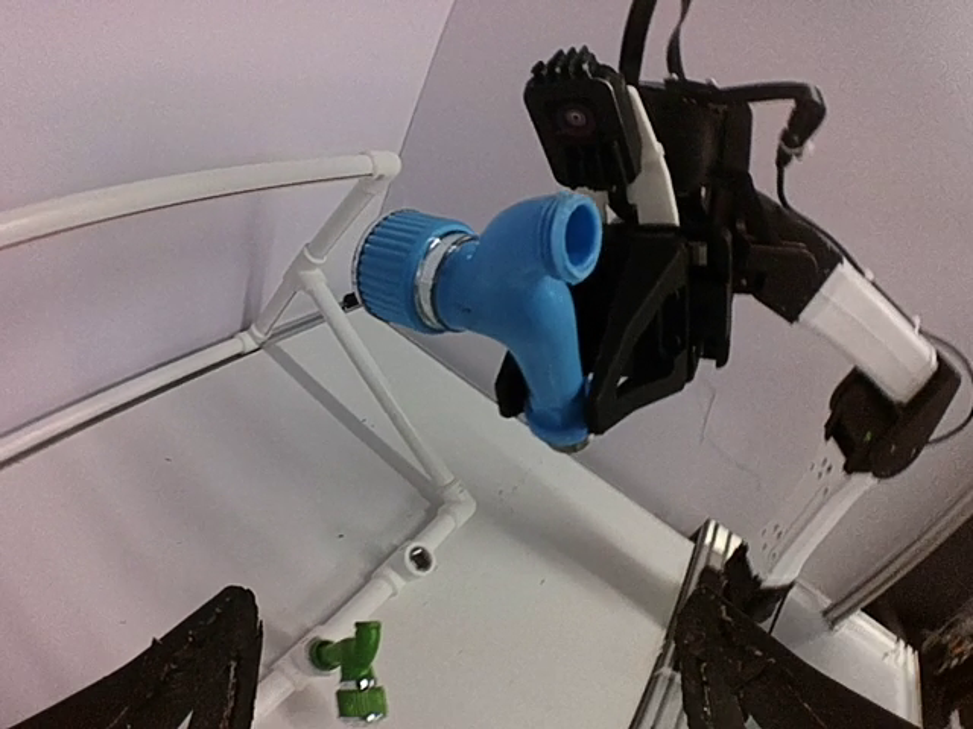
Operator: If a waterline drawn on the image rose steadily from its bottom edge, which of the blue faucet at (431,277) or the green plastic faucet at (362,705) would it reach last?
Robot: the blue faucet
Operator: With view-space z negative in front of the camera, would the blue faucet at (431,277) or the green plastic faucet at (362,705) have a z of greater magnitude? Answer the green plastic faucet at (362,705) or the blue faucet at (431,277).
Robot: the green plastic faucet
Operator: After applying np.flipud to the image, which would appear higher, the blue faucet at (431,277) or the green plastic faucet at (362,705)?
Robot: the green plastic faucet
